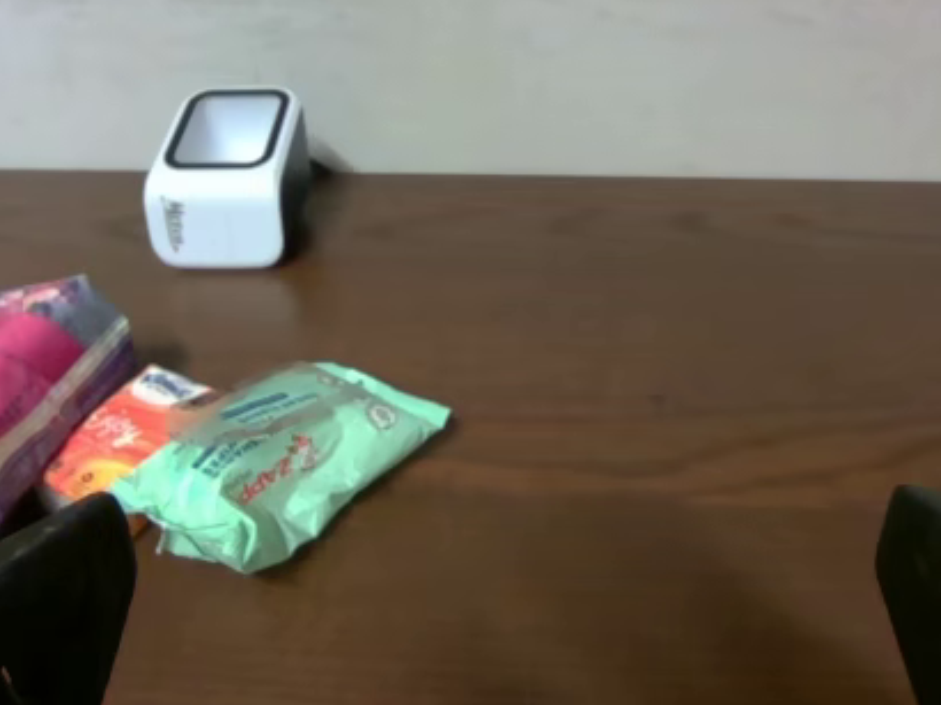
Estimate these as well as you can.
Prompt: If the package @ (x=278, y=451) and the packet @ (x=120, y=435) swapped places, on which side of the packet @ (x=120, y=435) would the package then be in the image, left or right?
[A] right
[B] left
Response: B

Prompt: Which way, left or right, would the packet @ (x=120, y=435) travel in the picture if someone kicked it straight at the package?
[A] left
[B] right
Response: B

